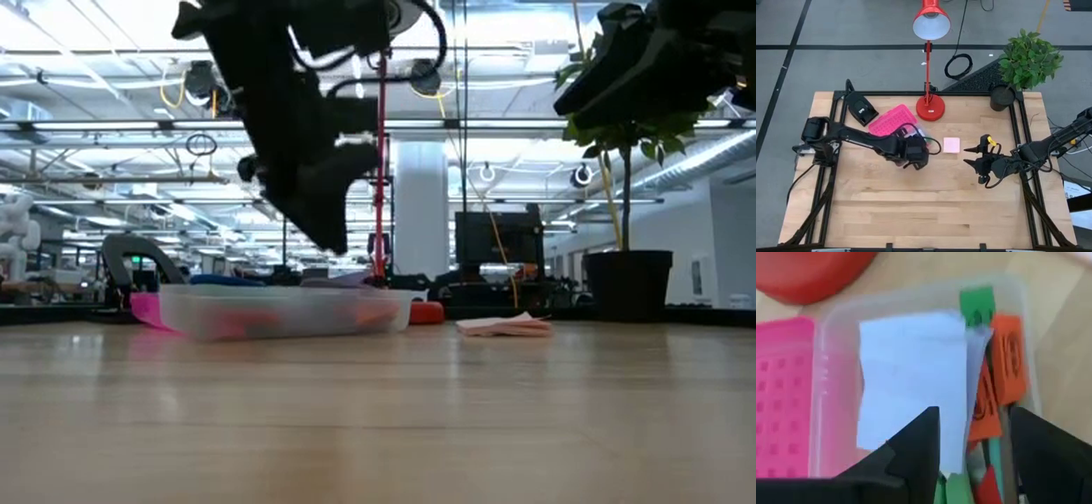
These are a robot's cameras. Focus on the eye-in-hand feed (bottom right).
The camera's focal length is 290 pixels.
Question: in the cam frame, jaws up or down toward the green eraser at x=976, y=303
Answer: up

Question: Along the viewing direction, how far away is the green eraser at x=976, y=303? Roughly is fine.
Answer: 16 cm

